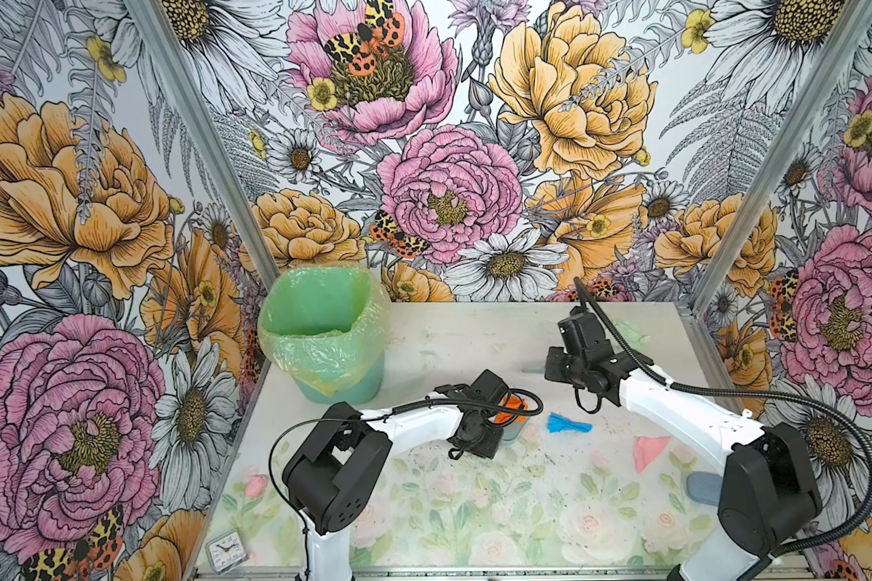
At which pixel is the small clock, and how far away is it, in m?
(227, 552), 0.793 m
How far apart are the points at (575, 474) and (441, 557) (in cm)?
32.1
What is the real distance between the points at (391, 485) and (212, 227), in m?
0.665
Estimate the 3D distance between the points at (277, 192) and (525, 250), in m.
0.608
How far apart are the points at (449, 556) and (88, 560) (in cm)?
55.2
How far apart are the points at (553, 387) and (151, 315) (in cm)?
83.0
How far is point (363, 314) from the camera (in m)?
0.857
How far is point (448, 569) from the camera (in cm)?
81.5
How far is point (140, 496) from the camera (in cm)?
72.2
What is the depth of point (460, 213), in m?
1.047
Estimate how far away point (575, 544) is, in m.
0.831
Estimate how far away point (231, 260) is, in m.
0.992
